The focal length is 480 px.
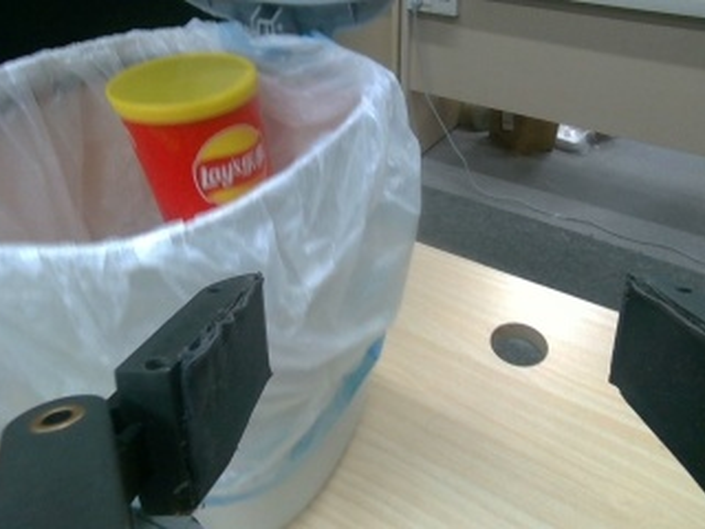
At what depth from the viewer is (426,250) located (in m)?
0.514

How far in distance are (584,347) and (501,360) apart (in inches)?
3.05

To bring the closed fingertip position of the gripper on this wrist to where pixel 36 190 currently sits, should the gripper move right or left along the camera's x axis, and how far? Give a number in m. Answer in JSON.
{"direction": "left", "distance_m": 0.188}

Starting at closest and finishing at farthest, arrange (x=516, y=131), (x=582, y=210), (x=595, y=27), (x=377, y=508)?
(x=377, y=508) → (x=595, y=27) → (x=582, y=210) → (x=516, y=131)

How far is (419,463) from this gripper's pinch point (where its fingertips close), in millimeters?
262

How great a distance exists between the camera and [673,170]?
1869mm

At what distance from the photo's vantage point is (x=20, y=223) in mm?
267

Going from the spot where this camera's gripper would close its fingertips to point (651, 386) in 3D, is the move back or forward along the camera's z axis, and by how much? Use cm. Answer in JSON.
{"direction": "back", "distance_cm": 3.2}

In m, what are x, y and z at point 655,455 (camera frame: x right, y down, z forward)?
(0.219, 0.138, 0.325)

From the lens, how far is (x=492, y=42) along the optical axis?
146.2 centimetres

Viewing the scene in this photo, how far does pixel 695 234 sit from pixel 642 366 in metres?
1.868

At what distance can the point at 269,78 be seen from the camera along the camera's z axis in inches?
10.88

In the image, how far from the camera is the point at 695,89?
121.6 centimetres

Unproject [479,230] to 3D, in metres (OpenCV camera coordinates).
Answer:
(0.445, -0.120, 1.643)

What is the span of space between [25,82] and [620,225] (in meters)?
1.753

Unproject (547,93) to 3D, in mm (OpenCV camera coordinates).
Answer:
(616, -539, 1456)

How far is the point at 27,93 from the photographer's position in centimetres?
26.2

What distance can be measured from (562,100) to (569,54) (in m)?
0.139

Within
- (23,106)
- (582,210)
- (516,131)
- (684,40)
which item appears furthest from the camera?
(516,131)

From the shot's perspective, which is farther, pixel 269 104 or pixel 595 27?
pixel 595 27

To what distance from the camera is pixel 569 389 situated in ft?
1.220

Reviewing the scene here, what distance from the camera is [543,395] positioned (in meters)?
0.369

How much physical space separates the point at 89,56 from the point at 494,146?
2014 mm

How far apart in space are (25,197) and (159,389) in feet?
0.847

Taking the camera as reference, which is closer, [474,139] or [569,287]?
[569,287]

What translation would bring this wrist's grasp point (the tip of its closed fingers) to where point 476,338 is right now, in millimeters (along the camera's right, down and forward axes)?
(92, 59, 306)

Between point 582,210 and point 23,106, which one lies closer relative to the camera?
point 23,106
